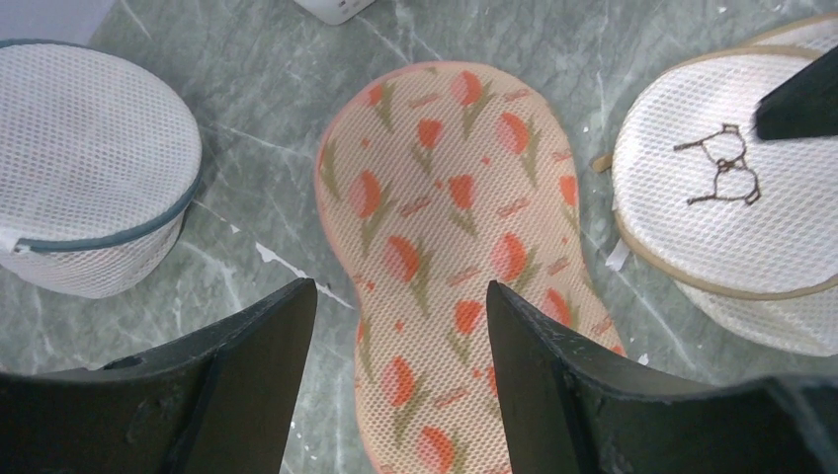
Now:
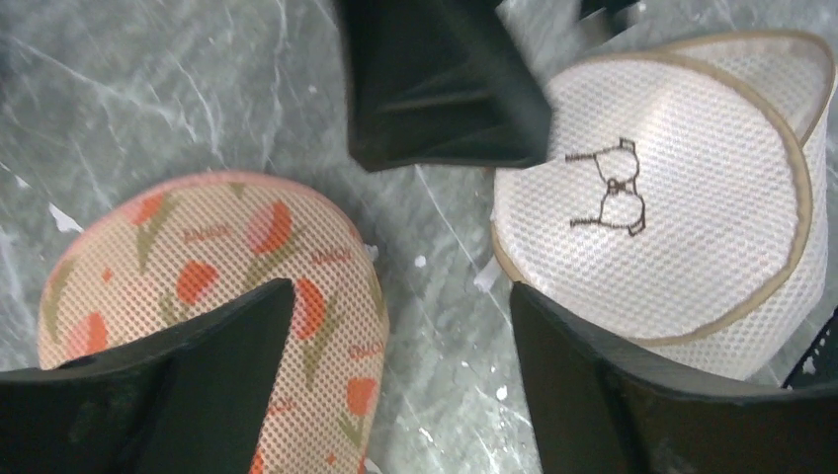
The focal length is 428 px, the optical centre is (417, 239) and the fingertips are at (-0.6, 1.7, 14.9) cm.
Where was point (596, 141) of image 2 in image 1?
[700, 130]
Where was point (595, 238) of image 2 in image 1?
[713, 211]
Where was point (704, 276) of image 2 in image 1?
[828, 230]
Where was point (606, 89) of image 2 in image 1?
[701, 85]
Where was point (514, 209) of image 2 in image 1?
[634, 197]
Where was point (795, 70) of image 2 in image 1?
out of view
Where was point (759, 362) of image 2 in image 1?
out of view
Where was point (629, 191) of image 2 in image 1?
[740, 167]
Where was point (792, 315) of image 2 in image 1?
out of view
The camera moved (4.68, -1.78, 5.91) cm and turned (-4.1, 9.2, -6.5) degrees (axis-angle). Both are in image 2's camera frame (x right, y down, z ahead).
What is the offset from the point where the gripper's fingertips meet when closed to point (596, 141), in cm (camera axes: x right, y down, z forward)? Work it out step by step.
Match in image 1: (700, 130)
Lens distortion: small, but the parallax is too slight for a reliable depth
Estimated depth ≈ 24.0 cm
Right of the camera = (x - centre x) × depth / focal length = (596 - 417) × 24.0 / 428 = 10.0 cm
Down from the camera = (y - centre y) × depth / focal length = (141 - 239) × 24.0 / 428 = -5.5 cm
Offset = (right, down, depth) - fingertips = (10.0, -5.5, 24.0) - (-0.6, 1.7, 14.9) = (10.6, -7.2, 9.1) cm
Between the fingers? no
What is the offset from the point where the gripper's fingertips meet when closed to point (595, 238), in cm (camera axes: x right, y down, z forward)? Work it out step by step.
Match in image 1: (713, 211)
Lens distortion: small, but the parallax is too slight for a reliable depth
Estimated depth ≈ 23.1 cm
Right of the camera = (x - centre x) × depth / focal length = (595 - 417) × 23.1 / 428 = 9.6 cm
Down from the camera = (y - centre y) × depth / focal length = (238 - 239) × 23.1 / 428 = -0.1 cm
Offset = (right, down, depth) - fingertips = (9.6, -0.1, 23.1) - (-0.6, 1.7, 14.9) = (10.2, -1.8, 8.2) cm
Between the fingers? no
